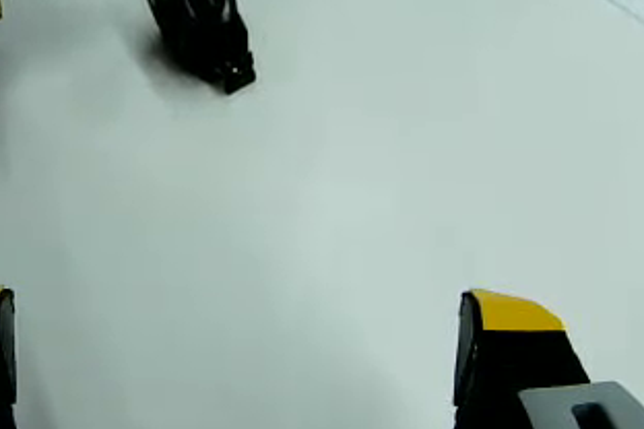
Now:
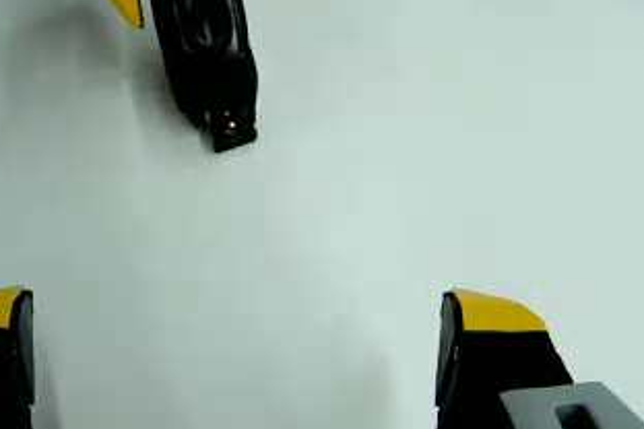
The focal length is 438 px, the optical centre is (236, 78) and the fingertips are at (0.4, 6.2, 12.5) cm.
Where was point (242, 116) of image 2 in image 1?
[241, 63]
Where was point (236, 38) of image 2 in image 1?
[228, 5]
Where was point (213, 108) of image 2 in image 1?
[218, 61]
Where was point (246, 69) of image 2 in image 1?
[238, 28]
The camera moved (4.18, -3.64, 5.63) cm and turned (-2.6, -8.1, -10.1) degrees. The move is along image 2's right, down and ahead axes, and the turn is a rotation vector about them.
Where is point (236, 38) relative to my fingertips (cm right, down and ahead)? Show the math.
In image 1: (228, 5)
Lens distortion: small
With the camera's turn undone = (228, 5) rotated by (2.6, 8.1, 10.1) degrees = (305, -11)
Disparity in x = 305 - 236 = 69 px
Pixels from centre = 305 - 236 = 69 px
Depth = (focal length * move right - pixels from centre * move ahead) / disparity = (438 * 4.18 - 69 * 5.63) / 69 = (1830.84 - 388.47) / 69 = 1442.37 / 69 = 20.9 cm
Right of the camera = (x - centre x) * depth / focal length = (236 - 236) * 20.9 / 438 = 0.0 cm
Down from the camera = (y - centre y) * depth / focal length = (38 - 78) * 20.9 / 438 = -1.9 cm
From the fingertips = (right, down, depth) - fingertips = (0.0, -1.9, 20.9) - (0.4, 6.2, 12.5) = (-0.4, -8.1, 8.4) cm
Between the fingers? no
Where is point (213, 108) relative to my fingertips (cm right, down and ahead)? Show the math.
In image 1: (218, 61)
Lens distortion: small
With the camera's turn undone = (218, 61) rotated by (2.6, 8.1, 10.1) degrees = (285, 44)
Disparity in x = 285 - 213 = 72 px
Pixels from centre = 285 - 236 = 49 px
Depth = (focal length * move right - pixels from centre * move ahead) / disparity = (438 * 4.18 - 49 * 5.63) / 72 = (1830.84 - 275.87) / 72 = 1554.97 / 72 = 21.6 cm
Right of the camera = (x - centre x) * depth / focal length = (213 - 236) * 21.6 / 438 = -1.1 cm
Down from the camera = (y - centre y) * depth / focal length = (108 - 78) * 21.6 / 438 = 1.5 cm
From the fingertips = (right, down, depth) - fingertips = (-1.1, 1.5, 21.6) - (0.4, 6.2, 12.5) = (-1.5, -4.7, 9.1) cm
Between the fingers? no
